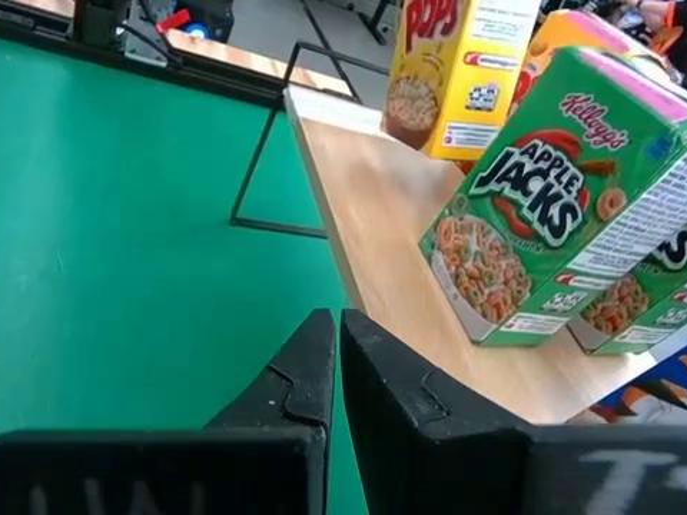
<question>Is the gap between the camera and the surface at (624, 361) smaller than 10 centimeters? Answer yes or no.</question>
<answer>No.</answer>
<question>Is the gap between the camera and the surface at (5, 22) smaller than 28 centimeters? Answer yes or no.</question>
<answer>No.</answer>
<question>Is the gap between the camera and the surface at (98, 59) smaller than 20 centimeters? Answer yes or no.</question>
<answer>No.</answer>
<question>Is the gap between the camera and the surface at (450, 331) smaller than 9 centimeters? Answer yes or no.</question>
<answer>No.</answer>
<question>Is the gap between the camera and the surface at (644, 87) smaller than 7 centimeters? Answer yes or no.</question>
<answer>No.</answer>
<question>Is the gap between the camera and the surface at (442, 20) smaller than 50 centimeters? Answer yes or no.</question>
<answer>Yes.</answer>
